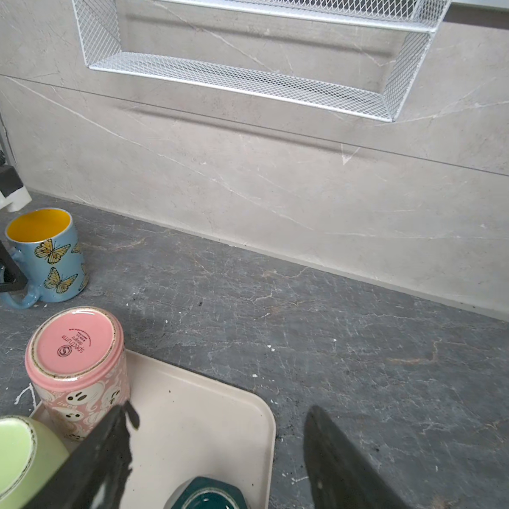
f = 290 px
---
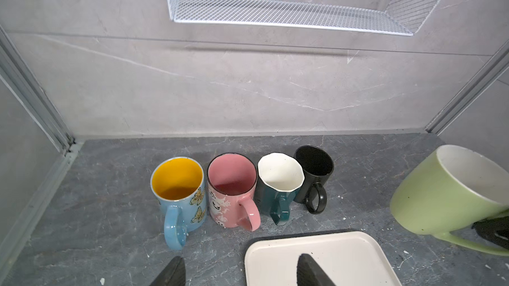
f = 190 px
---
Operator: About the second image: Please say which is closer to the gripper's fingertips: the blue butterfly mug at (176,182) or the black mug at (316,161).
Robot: blue butterfly mug
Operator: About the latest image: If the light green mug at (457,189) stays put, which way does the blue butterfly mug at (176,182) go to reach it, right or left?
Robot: right
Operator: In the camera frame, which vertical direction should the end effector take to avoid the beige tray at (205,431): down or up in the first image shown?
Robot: up
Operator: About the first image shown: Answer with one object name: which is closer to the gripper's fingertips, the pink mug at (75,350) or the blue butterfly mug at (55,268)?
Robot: pink mug
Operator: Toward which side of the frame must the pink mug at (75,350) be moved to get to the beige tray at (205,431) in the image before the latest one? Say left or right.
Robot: right
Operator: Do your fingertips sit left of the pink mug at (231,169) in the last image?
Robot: no
